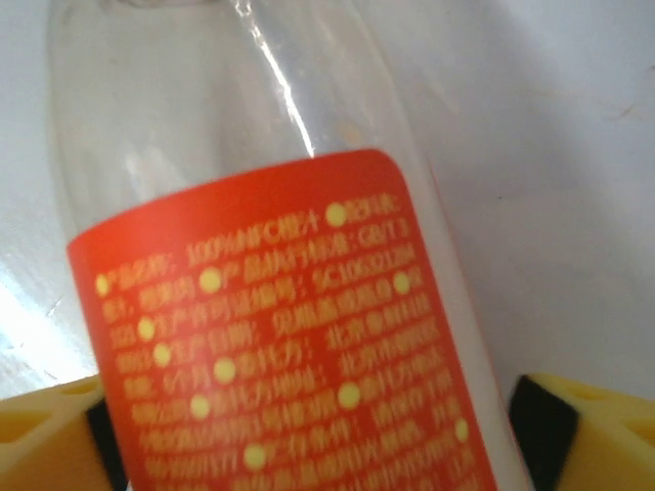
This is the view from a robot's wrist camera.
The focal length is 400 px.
Measured in 3D, the distance from the spot at pixel (556, 408) to the spot at pixel (653, 327) is 4.3 cm.
The picture puts the spot at pixel (41, 40) at a depth of 9.8 cm.
The spot at pixel (556, 220) has a depth from the camera of 9.6 cm.
In camera coordinates, the spot at pixel (653, 327) has a depth of 9.7 cm.
The distance between the camera and the spot at pixel (384, 363) comes out to 5.6 cm.
Seen from the camera, the spot at pixel (618, 434) lies at a depth of 6.3 cm.
As the crow flies, the spot at pixel (41, 40) to the spot at pixel (384, 363) is 11.1 cm.
The spot at pixel (556, 408) lies at roughly 7.6 cm from the camera.
